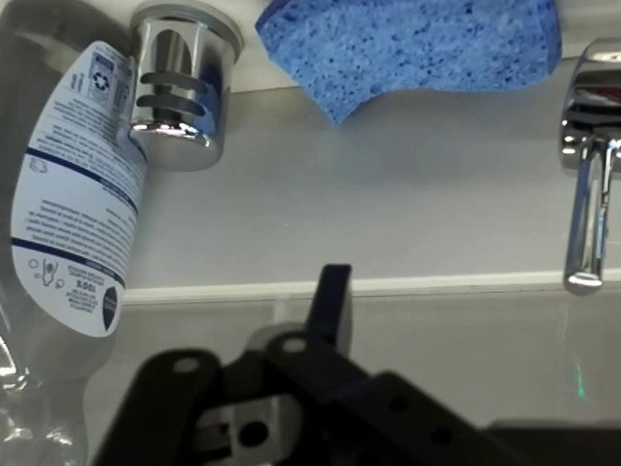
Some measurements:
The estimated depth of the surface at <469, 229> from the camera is 25 cm.
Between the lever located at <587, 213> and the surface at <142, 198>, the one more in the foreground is the lever located at <587, 213>.
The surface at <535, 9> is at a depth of 21 cm.
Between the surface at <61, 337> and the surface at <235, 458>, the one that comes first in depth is the surface at <235, 458>.
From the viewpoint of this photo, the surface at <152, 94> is 24 cm away.
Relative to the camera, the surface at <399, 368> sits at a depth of 25 cm.
